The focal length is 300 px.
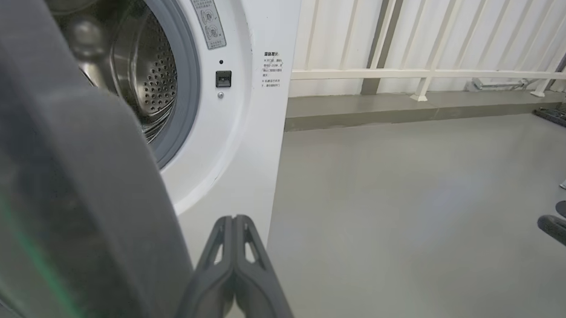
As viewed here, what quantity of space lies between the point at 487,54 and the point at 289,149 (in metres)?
1.145

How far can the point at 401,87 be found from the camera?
1661 mm

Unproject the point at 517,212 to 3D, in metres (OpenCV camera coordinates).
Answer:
(0.725, 0.167, 0.996)

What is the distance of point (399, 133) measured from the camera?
1413 mm

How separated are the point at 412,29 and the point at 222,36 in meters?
1.339

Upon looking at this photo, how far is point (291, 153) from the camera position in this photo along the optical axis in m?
1.154

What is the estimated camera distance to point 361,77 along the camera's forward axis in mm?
1512

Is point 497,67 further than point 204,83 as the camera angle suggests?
Yes

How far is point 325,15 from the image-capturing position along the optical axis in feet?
4.325

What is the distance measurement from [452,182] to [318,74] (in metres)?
0.711

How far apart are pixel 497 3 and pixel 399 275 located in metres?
1.426

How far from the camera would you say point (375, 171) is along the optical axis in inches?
43.67

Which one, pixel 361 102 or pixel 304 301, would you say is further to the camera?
pixel 361 102

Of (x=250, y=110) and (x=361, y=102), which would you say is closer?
(x=250, y=110)

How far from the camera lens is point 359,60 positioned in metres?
1.509

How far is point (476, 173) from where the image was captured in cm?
118.3

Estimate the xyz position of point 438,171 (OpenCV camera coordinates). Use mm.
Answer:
(556, 49, 1150)
